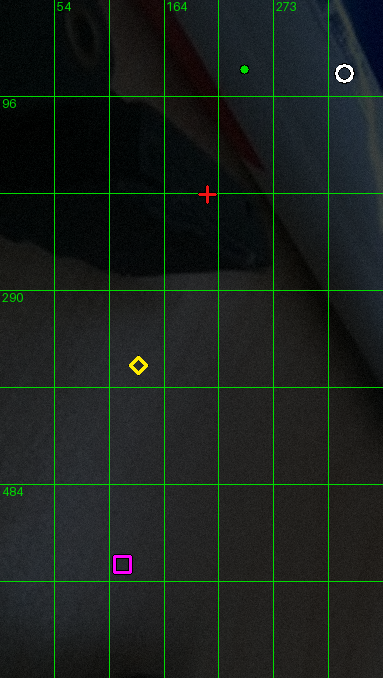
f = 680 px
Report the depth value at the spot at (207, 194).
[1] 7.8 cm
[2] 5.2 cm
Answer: 1
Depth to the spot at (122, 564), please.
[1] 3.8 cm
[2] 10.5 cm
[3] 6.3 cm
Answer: 2
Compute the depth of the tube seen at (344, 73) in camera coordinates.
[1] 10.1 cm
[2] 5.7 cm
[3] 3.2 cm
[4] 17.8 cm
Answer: 1
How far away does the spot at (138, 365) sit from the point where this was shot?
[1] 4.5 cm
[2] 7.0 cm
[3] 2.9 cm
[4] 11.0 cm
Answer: 4
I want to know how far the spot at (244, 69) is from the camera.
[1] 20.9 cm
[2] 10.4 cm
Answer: 2
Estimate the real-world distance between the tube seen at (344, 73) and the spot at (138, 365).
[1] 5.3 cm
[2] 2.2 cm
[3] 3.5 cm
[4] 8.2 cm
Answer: 1
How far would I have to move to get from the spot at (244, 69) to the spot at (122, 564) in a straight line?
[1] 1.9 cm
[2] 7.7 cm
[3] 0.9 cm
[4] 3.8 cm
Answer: 2
